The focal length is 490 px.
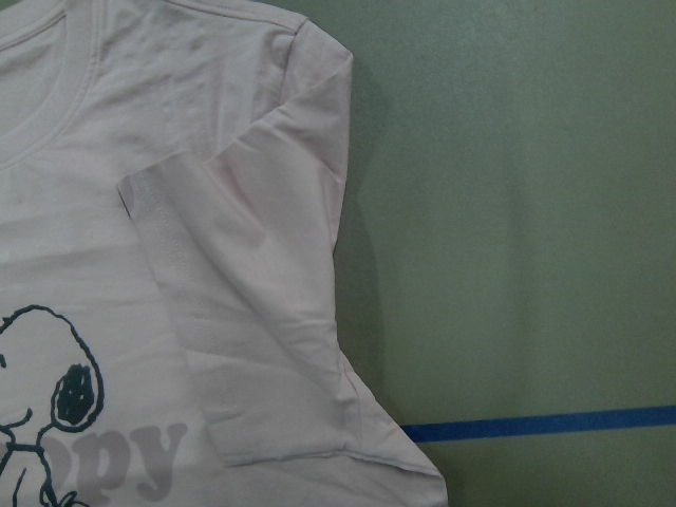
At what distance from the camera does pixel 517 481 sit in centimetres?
25.6

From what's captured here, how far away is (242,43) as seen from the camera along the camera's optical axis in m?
0.277

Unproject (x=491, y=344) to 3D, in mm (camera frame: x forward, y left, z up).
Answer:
(259, -81, -49)

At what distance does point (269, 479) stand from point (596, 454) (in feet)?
0.569

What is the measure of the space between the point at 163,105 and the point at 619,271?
0.266 metres

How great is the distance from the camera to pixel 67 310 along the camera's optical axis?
293mm

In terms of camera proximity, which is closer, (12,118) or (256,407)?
(256,407)

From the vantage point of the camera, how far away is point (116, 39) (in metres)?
0.288

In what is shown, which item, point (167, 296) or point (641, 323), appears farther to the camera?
point (167, 296)

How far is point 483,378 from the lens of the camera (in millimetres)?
259

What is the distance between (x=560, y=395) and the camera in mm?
254

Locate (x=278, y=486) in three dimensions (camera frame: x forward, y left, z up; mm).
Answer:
(271, 34, -130)

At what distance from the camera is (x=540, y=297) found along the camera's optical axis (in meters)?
0.255

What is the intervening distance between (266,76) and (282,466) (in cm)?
21.8

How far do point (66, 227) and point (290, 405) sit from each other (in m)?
0.171

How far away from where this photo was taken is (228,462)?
27.4 cm

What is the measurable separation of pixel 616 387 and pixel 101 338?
0.286 meters

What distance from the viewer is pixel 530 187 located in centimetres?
25.7

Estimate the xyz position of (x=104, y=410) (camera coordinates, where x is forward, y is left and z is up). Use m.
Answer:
(0.288, 0.139, -0.094)

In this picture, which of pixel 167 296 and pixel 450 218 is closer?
pixel 450 218

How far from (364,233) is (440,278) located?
0.048m
